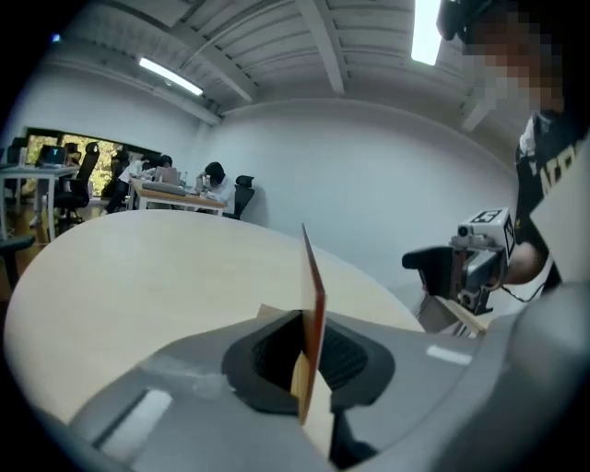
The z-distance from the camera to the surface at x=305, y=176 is 65.0 in.
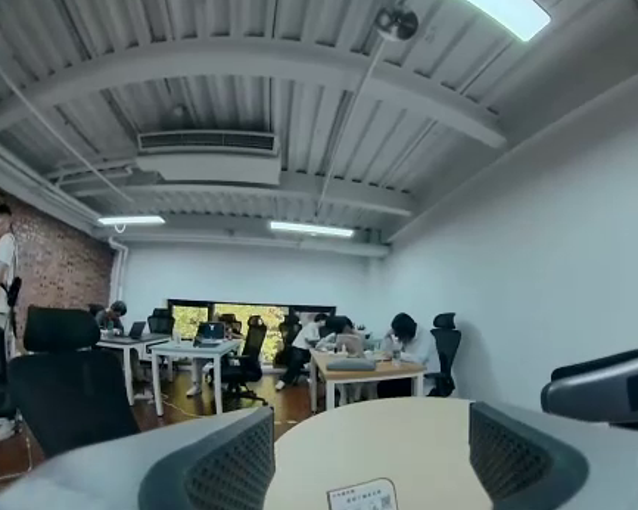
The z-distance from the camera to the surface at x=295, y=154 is 99.4 in.
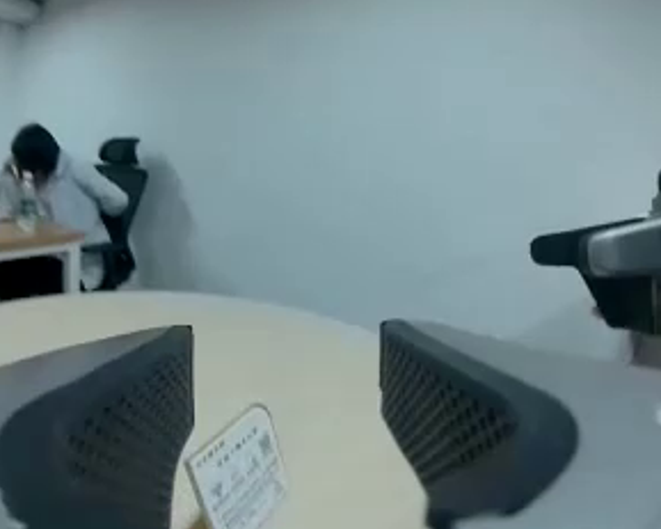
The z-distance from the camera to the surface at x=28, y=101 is 83.7 in.
